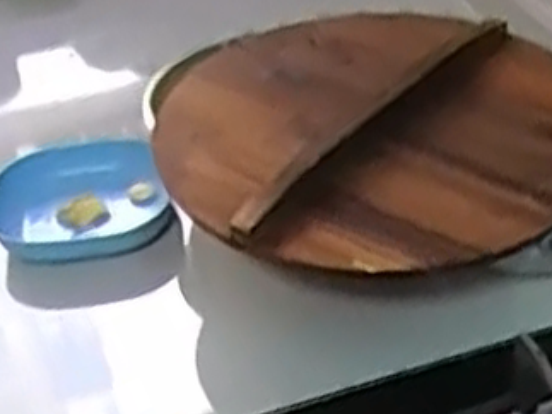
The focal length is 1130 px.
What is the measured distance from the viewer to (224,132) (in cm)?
86.1

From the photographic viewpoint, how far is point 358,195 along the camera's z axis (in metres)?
0.776

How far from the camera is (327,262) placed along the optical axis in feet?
2.409

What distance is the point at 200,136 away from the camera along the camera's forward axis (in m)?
0.852

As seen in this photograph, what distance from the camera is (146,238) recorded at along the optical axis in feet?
3.029

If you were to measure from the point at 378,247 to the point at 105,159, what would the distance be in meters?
0.341

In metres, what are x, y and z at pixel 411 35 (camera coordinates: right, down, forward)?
(0.110, -0.138, 0.921)

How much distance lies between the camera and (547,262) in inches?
32.80

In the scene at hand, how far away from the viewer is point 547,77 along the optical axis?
2.890 feet

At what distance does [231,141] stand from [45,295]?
20.4cm

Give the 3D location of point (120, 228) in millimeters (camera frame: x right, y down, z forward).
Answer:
(-127, 19, 961)

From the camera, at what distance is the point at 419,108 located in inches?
34.14

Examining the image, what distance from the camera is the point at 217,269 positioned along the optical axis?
96.0 centimetres

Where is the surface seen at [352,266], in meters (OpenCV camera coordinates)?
(0.049, 0.038, 0.726)
